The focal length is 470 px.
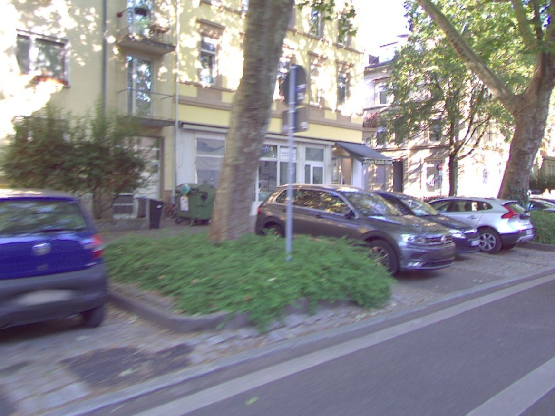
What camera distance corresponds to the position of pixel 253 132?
719 centimetres

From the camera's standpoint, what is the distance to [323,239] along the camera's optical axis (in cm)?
843

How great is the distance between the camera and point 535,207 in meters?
15.9

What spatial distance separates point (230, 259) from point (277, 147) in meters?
17.2

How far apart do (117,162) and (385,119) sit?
1322 inches

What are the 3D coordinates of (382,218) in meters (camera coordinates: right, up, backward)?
(1.94, -0.18, -8.99)

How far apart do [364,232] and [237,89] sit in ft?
12.1

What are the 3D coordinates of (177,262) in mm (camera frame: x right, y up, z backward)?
(-1422, -739, -6651)

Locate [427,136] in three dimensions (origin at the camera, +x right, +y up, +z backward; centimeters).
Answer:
(1247, 577, -4038)

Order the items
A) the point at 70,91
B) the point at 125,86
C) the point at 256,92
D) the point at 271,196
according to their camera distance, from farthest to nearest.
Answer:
the point at 125,86 > the point at 70,91 > the point at 271,196 > the point at 256,92

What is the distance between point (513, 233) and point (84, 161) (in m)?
11.5

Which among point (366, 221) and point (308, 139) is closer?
point (366, 221)

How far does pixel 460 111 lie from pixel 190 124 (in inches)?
774

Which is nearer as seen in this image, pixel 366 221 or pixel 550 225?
pixel 366 221

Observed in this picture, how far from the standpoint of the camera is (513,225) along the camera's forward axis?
12.8 metres

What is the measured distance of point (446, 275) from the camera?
30.4 ft

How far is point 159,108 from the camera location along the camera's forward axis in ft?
60.6

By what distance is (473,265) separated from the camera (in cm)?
1069

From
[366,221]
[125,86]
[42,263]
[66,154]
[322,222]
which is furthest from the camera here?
[125,86]

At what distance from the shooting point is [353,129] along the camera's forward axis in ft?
90.6

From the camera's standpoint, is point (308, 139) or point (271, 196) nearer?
point (271, 196)

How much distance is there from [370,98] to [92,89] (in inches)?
1257

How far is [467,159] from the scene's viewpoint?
3806cm
